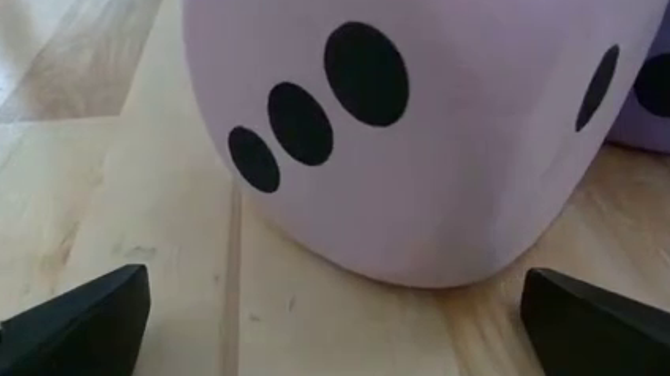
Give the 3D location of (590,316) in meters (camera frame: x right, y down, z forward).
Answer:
(0.043, 0.022, 0.089)

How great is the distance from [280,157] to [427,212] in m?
0.032

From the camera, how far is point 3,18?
23.9 cm

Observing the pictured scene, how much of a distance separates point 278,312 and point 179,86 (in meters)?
0.108

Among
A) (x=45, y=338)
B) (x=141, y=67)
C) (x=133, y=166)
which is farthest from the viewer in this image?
(x=141, y=67)

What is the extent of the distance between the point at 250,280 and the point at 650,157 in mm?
118

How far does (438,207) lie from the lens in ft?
0.294

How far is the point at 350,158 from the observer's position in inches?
3.66

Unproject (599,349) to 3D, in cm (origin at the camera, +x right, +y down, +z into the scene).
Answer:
(4.3, 2.7, 8.7)

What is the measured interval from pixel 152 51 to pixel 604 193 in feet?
0.563

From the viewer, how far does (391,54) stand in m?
0.075

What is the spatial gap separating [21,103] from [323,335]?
0.479ft

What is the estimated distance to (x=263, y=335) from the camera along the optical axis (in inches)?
4.18

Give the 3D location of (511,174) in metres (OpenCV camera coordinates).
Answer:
(0.027, -0.002, 0.083)

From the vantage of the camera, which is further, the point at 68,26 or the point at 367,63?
the point at 68,26

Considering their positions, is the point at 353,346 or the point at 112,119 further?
the point at 112,119

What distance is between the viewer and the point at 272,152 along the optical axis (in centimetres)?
10.4

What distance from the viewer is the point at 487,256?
3.95 inches

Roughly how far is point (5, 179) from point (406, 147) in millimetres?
126

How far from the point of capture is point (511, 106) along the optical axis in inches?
2.92

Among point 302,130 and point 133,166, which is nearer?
point 302,130

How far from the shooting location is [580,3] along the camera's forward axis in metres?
0.071

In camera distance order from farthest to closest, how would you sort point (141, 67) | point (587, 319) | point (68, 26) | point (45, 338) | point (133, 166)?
point (68, 26), point (141, 67), point (133, 166), point (587, 319), point (45, 338)
